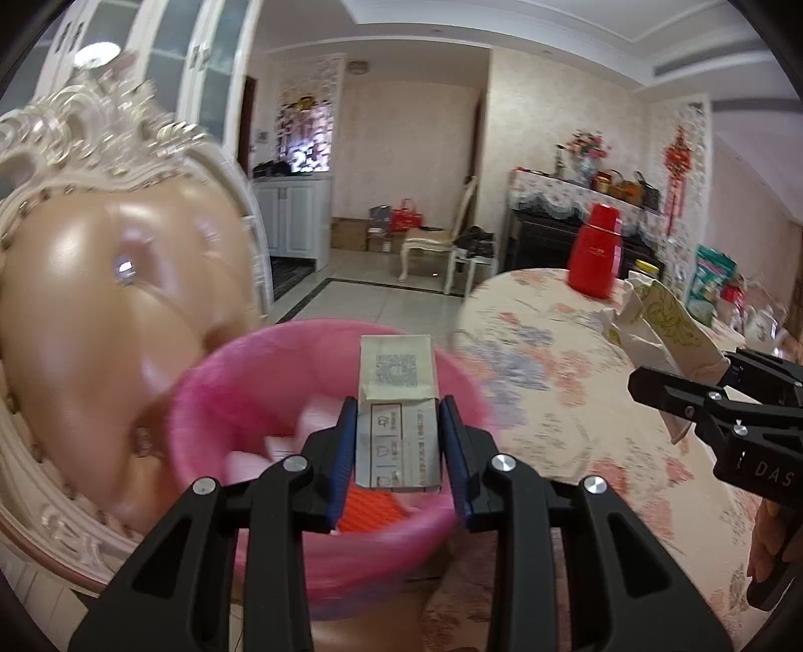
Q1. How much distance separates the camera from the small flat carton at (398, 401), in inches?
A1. about 4.5 in

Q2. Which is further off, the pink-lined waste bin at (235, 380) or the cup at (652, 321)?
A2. the pink-lined waste bin

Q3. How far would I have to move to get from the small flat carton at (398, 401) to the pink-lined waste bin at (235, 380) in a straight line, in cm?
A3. about 20.6 cm

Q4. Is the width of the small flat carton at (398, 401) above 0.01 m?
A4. yep

